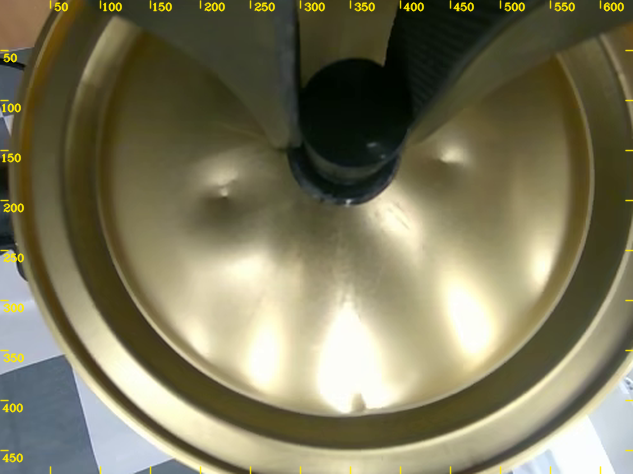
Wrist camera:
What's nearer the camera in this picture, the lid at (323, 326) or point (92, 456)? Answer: lid at (323, 326)
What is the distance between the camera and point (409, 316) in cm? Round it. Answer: 15
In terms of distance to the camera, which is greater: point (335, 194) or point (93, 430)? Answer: point (93, 430)
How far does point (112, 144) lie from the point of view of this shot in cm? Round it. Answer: 15
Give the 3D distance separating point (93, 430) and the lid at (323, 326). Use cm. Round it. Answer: 52
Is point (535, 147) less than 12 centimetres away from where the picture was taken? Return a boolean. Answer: false
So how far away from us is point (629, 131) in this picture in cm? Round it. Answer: 15
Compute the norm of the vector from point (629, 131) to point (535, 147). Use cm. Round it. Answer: 3
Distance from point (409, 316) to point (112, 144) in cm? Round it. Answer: 10
